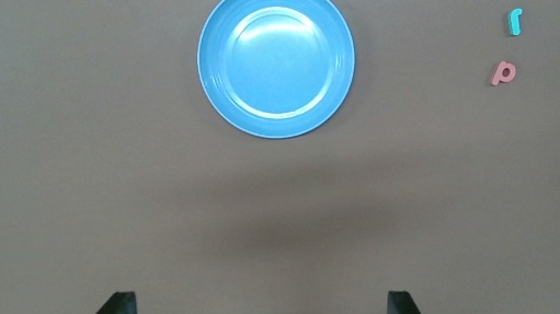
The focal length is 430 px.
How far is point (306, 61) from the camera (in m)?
0.552
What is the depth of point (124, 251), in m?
0.613
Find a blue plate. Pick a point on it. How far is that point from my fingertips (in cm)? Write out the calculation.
Where the fingertips would meet: at (263, 300), depth: about 16.4 cm
Blue plate: at (276, 54), depth: about 55.2 cm
Forward = object depth - fingertip depth = 55.2 - 16.4 = 38.8 cm
Right of the fingertips: about -0.8 cm
Down from the fingertips: about -17.4 cm
Distance = sqrt(forward^2 + right^2 + down^2) = sqrt(38.8^2 + (-0.8)^2 + (-17.4)^2) = 42.5 cm
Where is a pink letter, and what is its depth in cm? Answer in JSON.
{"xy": [504, 72], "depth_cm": 55.8}
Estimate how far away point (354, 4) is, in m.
0.545
